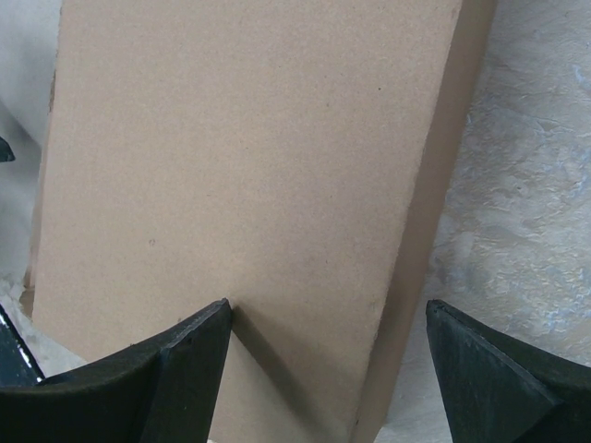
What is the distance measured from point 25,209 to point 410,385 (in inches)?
12.54

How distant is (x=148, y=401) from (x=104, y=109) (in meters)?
0.144

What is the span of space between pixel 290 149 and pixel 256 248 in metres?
0.038

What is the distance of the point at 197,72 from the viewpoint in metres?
0.158

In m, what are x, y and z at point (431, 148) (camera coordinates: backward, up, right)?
(-0.124, 0.023, 0.043)

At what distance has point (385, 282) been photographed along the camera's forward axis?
12.5cm

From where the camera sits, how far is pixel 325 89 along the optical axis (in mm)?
131

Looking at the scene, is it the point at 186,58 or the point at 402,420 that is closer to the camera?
the point at 186,58

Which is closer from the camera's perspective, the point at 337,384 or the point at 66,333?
the point at 337,384

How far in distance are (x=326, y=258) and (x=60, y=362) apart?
0.284 m

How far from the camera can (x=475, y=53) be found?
145 millimetres

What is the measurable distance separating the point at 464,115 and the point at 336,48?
64 mm

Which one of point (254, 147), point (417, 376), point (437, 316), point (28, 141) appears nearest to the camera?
point (437, 316)

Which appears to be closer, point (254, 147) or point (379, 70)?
point (379, 70)

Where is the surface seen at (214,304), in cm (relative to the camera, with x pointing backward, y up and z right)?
(-14.3, -2.9, -2.8)

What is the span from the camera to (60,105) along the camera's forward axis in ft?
0.658

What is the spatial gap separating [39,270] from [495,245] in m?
0.223

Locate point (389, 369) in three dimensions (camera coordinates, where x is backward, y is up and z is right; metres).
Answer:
(-0.162, -0.061, 0.039)

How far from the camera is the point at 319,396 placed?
0.138 metres

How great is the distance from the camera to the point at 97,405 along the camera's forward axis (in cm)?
6.7

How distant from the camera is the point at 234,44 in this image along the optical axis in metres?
0.149

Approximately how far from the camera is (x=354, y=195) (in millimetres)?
128

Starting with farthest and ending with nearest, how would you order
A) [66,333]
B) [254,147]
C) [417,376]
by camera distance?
[66,333] > [417,376] > [254,147]
